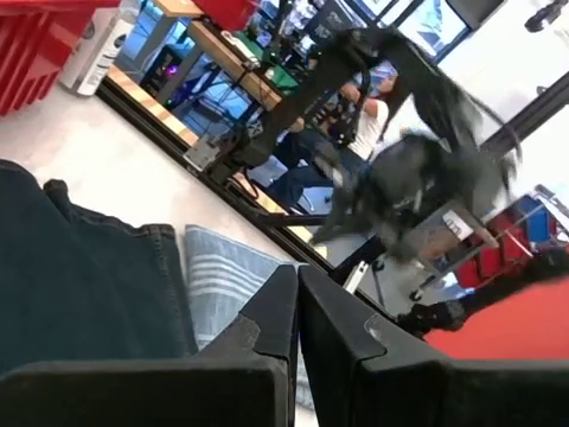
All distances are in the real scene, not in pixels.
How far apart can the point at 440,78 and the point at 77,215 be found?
0.513m

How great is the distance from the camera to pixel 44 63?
0.487m

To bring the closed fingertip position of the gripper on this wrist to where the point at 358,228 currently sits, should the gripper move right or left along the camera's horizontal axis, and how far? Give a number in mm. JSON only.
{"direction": "right", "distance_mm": 88}

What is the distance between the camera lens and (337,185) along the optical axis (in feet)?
1.600

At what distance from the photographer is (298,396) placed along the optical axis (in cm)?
58.9

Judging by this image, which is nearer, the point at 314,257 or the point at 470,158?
the point at 470,158

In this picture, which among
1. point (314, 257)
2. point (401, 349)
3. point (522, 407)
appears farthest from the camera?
point (314, 257)

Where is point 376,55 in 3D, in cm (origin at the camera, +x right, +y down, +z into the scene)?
(14.5, -25.1, 62.1)

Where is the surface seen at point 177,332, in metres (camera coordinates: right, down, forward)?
(-0.136, 0.151, 0.477)

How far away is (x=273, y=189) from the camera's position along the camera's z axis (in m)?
2.985

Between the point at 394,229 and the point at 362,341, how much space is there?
43.3 cm

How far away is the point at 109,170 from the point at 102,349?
1.121ft

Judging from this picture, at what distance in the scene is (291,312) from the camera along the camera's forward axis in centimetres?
7.5

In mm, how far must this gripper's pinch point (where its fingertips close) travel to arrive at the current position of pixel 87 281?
396

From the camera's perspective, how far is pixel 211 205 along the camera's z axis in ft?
2.598

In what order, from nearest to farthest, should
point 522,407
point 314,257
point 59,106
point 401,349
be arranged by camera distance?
point 522,407, point 401,349, point 59,106, point 314,257

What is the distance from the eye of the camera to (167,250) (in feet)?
1.832

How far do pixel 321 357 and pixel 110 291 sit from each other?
423 millimetres

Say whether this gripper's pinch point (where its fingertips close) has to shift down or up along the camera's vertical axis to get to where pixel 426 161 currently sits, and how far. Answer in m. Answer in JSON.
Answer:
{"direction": "up", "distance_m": 0.084}

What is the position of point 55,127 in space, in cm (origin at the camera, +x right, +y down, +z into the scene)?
(-37.1, -13.9, 59.7)

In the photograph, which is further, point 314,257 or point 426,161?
point 314,257

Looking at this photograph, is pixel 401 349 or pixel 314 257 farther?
pixel 314 257

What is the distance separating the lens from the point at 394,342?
0.210ft

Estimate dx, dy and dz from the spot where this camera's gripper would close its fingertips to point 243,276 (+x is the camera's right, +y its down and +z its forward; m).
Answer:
(-0.072, 0.085, 0.523)

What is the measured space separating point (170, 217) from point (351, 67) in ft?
1.345

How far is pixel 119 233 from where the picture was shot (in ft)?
1.722

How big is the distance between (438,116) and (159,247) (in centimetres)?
41.9
